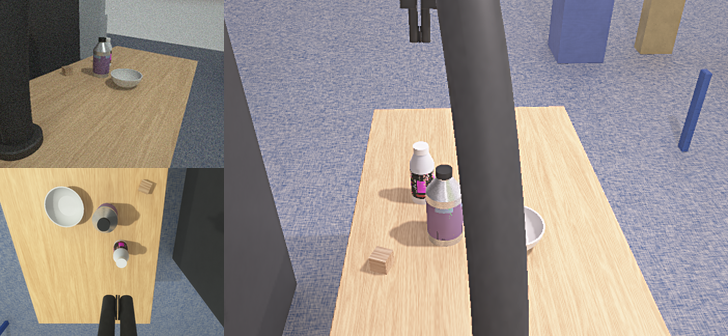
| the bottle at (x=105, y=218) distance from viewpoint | 34.8cm |
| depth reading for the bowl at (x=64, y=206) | 47.3cm |
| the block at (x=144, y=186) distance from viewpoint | 41.8cm |
